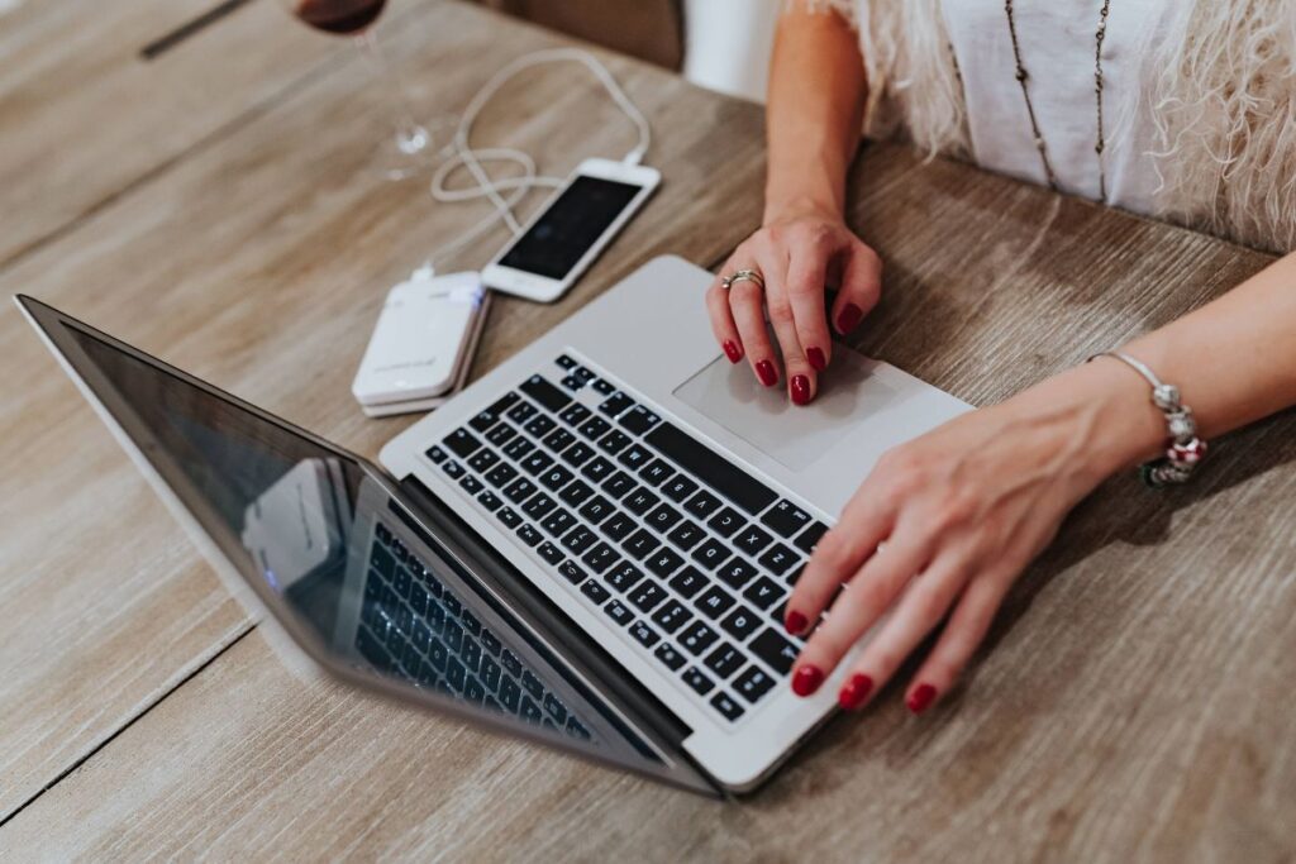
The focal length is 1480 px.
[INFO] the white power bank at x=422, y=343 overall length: 0.094 metres
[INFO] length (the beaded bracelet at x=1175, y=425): 0.058 metres
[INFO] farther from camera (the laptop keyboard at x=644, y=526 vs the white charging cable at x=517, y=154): The white charging cable
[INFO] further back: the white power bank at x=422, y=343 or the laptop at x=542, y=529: The white power bank
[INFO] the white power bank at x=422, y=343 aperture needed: 0.057 metres
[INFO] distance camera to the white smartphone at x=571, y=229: 0.855 metres
